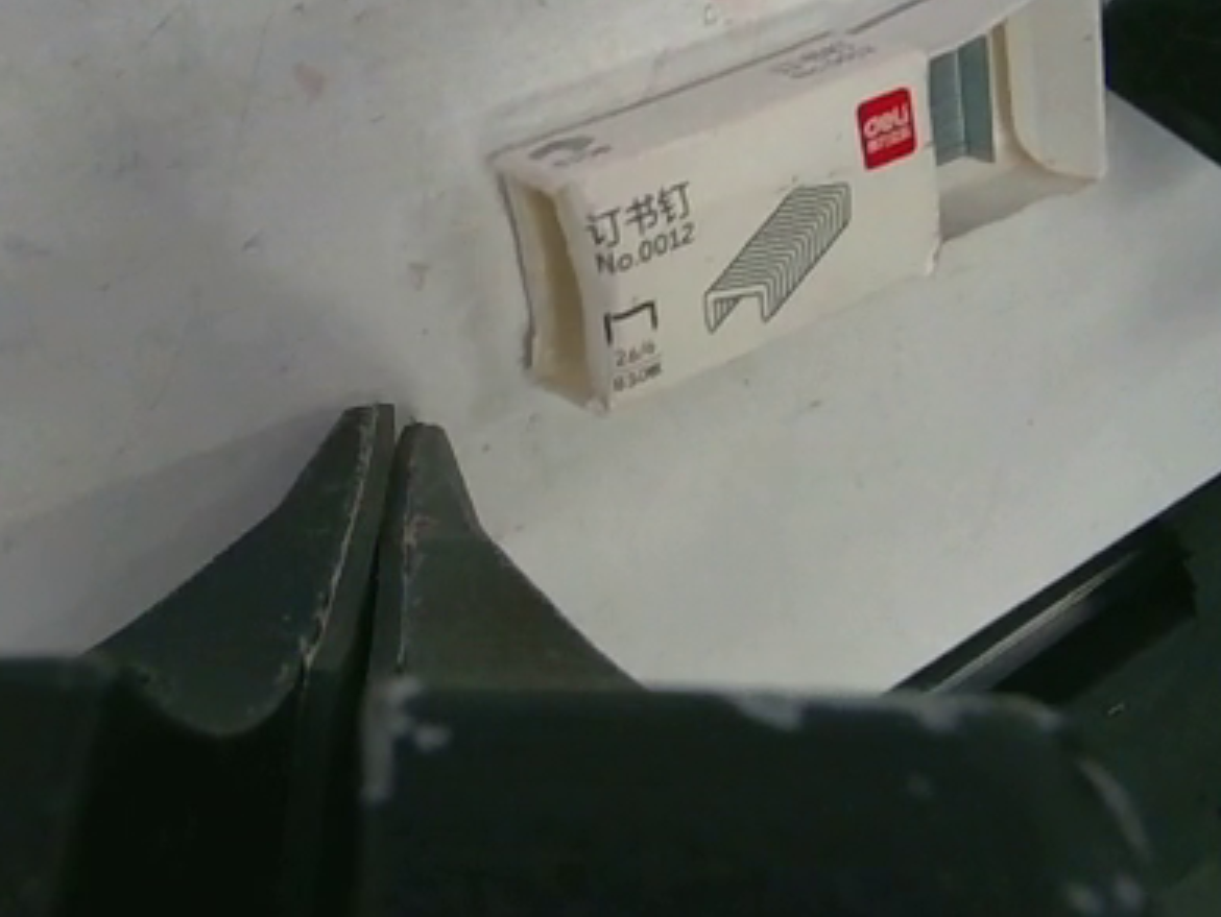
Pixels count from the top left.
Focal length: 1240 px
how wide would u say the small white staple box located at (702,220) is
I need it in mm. 32 mm
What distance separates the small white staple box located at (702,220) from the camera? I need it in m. 0.140 m
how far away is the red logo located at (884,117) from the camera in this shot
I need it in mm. 147 mm
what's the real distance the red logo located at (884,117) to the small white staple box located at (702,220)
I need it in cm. 2.8 cm
